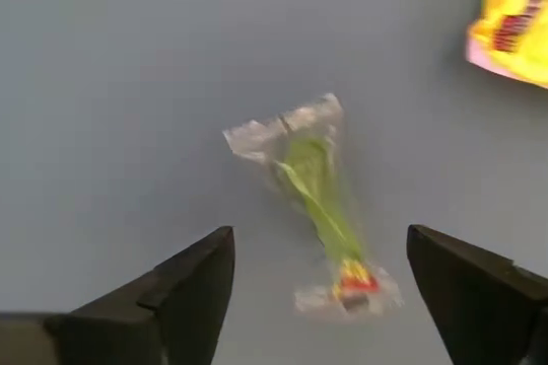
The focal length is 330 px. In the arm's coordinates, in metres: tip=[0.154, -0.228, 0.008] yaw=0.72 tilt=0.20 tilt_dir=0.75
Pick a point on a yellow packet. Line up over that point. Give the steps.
Yellow packet: pixel (540, 40)
Spot straight below the gripper: (310, 228)
Offset right in the picture ≈ 0.067 m
Offset up in the picture ≈ 0.063 m
Picture right, in the arm's axes = (cos(yaw), sin(yaw)) = (cos(0.72), sin(0.72)) = (0.752, 0.659)
Picture up, in the arm's axes = (-sin(yaw), cos(yaw)) = (-0.659, 0.752)
Move = offset right * picture right + offset up * picture up = 0.067 * (0.752, 0.659) + 0.063 * (-0.659, 0.752) = (0.009, 0.092) m
Target = tip + move = (0.154, -0.228) + (0.009, 0.092) = (0.163, -0.136) m
Length of the move = sqrt(0.009^2 + 0.092^2) = 0.092 m
Lined up to begin with (within 0.02 m)? 0.092 >= 0.02, so no
